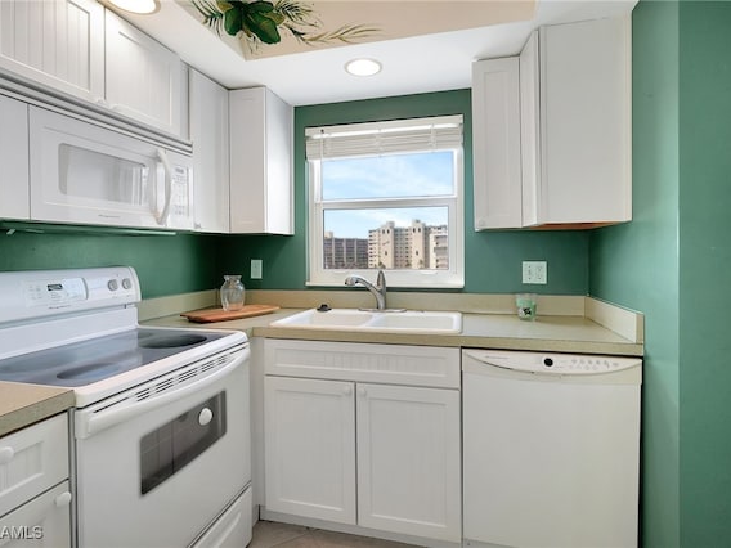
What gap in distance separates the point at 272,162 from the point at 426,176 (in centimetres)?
86

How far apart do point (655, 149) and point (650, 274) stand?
0.40m

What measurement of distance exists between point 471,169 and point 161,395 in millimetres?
1797

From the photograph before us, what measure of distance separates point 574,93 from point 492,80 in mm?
391

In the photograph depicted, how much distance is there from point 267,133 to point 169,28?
648 mm

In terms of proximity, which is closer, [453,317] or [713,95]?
[713,95]

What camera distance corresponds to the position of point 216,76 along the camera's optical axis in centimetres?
204

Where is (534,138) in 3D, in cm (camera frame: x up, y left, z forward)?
(55, -68, 168)

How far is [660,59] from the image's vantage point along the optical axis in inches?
51.1

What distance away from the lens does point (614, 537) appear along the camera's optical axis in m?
1.47

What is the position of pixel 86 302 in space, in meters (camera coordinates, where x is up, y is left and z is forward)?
(-0.11, 1.06, 1.59)

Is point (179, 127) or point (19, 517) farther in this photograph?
point (179, 127)

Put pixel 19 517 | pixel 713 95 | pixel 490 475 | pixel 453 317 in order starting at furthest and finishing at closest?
pixel 453 317 → pixel 490 475 → pixel 713 95 → pixel 19 517

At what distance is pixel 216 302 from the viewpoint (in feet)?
8.45

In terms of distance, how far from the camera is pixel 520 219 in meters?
1.88

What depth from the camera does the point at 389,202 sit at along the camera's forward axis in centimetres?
242

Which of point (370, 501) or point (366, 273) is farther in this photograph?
point (366, 273)

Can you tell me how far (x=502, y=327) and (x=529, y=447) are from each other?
48 cm

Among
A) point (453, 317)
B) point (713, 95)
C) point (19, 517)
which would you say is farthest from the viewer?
point (453, 317)

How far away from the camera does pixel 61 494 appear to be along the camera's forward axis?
0.96 metres

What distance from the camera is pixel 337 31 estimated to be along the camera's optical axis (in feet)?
5.70

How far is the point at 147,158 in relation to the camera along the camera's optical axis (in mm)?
1505

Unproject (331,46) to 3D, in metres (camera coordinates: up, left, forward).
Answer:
(0.96, 0.14, 1.76)
